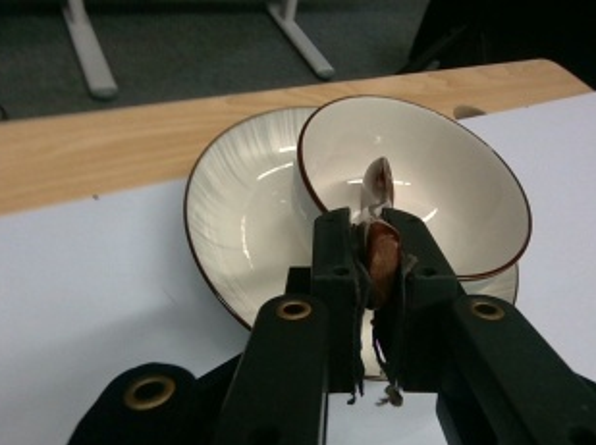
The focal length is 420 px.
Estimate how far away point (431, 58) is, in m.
1.414
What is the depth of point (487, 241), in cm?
20.2
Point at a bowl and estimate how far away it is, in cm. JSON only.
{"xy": [458, 187], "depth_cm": 22.6}
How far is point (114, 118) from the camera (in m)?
0.296
